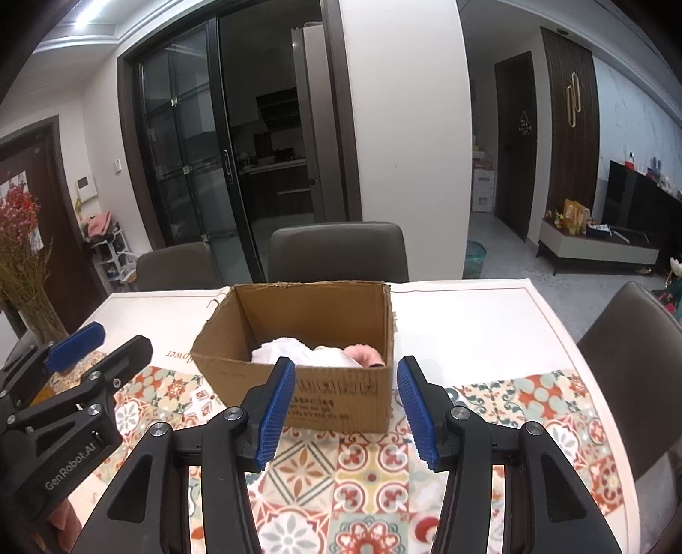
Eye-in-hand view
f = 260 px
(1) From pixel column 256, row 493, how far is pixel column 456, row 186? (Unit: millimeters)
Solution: Straight line: 1431 mm.
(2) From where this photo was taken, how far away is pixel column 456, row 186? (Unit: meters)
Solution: 1.227 m, roughly.
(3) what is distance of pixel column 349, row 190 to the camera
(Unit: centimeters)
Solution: It's 132.8 cm away.
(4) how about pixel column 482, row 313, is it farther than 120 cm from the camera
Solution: no
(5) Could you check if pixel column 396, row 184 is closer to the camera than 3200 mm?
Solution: yes
